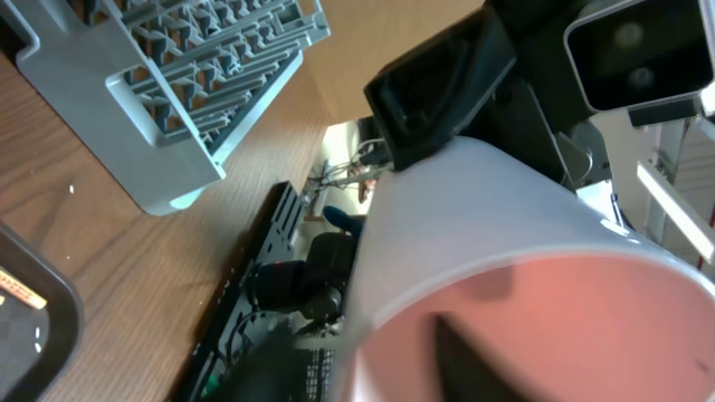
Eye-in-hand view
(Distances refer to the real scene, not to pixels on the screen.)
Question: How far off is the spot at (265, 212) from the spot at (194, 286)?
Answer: 0.178 m

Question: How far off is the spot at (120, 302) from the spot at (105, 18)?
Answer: 0.229 m

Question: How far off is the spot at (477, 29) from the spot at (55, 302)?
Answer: 0.325 m

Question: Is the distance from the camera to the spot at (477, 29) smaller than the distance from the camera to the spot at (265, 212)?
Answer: yes

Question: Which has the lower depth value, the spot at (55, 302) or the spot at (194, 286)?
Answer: the spot at (55, 302)

